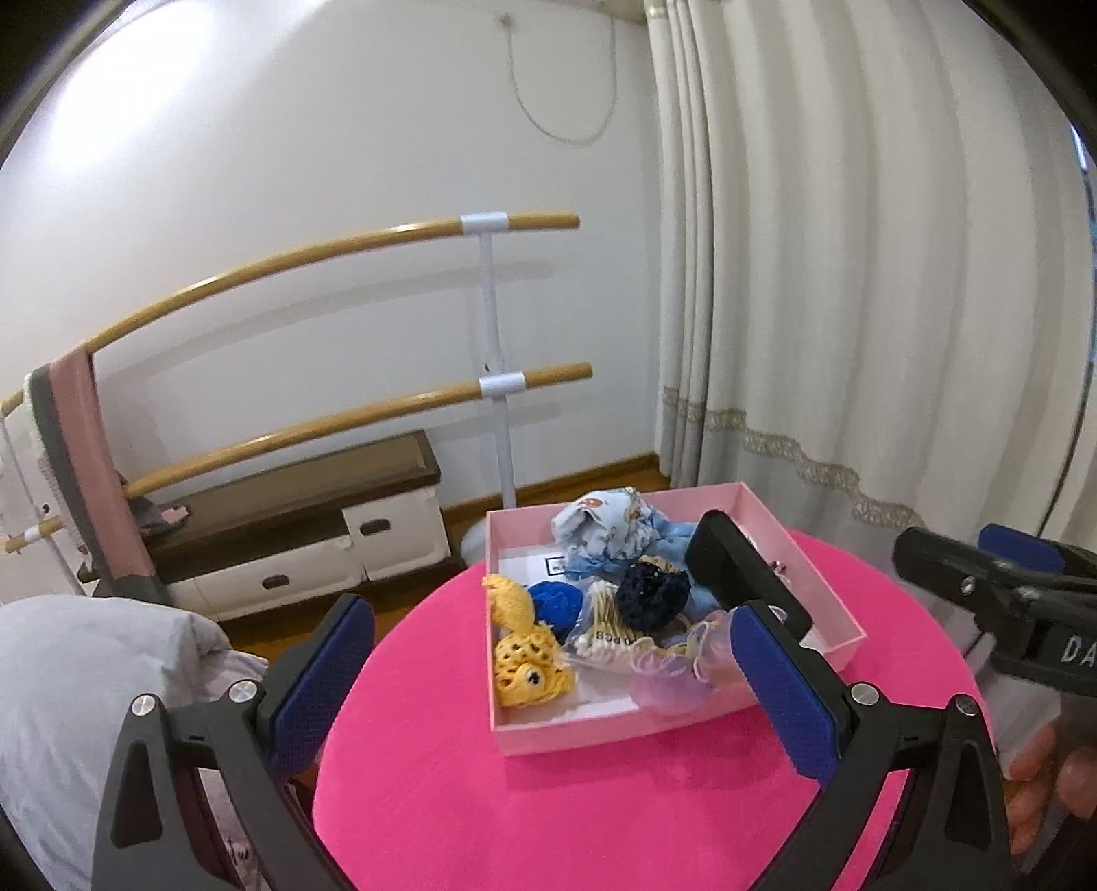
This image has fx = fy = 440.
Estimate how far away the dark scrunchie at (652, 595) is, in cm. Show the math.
True span: about 5.1 cm
Edge pixels: (638, 632), (663, 566)
Span in pixels = sqrt((663 - 638)^2 + (632 - 566)^2) = 71 px
Depth = focal length * true span / span in pixels = 440 * 5.1 / 71 = 31.6 cm
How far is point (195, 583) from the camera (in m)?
1.032
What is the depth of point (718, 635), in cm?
22.0
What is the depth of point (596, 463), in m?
2.079
